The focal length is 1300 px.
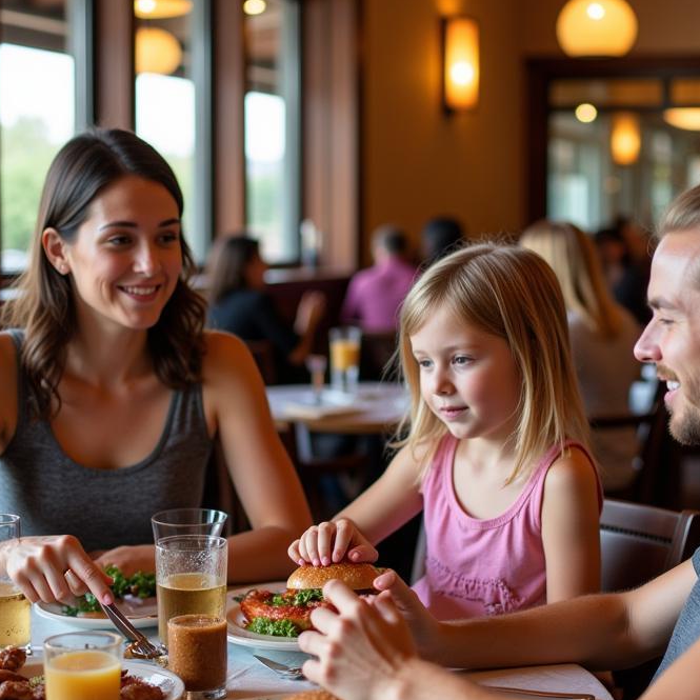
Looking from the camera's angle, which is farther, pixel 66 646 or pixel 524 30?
pixel 524 30

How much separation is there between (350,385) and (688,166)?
639cm

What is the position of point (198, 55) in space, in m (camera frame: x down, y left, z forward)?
(-1.42, 0.73, 6.32)

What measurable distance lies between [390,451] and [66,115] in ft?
6.84

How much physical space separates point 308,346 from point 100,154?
354 centimetres

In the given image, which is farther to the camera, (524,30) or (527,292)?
(524,30)

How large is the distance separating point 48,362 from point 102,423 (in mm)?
145

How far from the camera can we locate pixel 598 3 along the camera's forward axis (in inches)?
296

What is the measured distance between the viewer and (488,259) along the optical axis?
85.1 inches

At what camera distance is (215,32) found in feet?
20.8

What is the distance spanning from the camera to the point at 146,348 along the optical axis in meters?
2.50

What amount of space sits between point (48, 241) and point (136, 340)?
0.79 feet

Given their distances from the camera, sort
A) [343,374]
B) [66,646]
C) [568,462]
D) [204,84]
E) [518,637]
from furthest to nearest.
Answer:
[204,84], [343,374], [568,462], [518,637], [66,646]

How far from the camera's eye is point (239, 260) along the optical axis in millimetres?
5514

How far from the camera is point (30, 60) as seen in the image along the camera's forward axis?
16.1 feet

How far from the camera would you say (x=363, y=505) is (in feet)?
7.47

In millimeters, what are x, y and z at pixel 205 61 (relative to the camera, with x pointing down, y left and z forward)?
(-1394, 695, 6344)

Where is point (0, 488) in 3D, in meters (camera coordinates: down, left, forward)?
(0.25, 0.63, 2.38)

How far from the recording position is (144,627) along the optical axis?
177cm

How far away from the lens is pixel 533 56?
402 inches

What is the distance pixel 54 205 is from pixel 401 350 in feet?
2.31

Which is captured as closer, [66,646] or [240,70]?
[66,646]

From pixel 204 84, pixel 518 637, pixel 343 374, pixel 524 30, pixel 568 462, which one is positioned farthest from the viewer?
pixel 524 30
